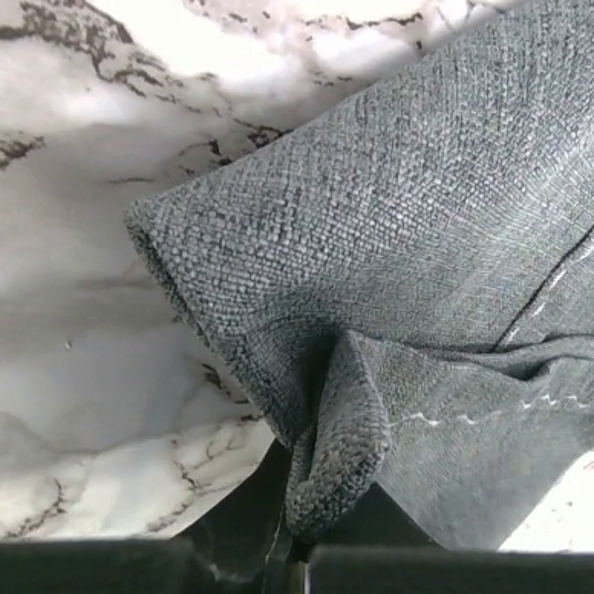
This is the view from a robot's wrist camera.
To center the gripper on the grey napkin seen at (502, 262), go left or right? right
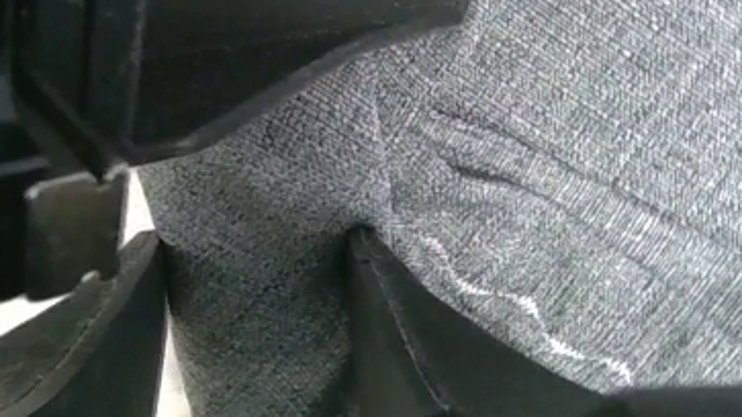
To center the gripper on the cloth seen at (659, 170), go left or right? right
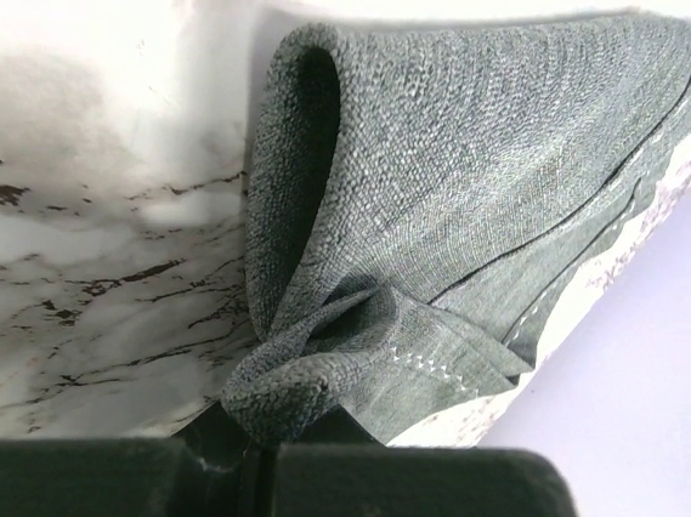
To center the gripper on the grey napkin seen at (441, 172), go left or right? right
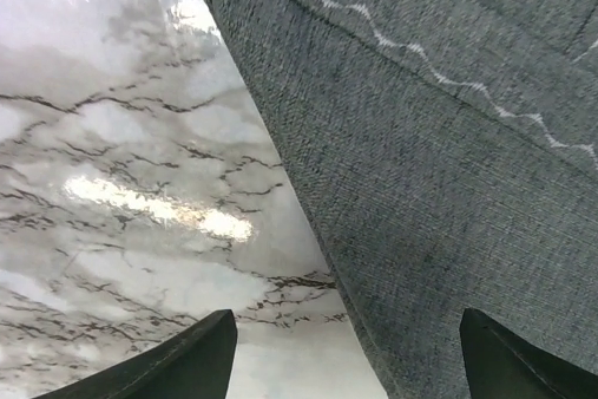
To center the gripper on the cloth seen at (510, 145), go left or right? right
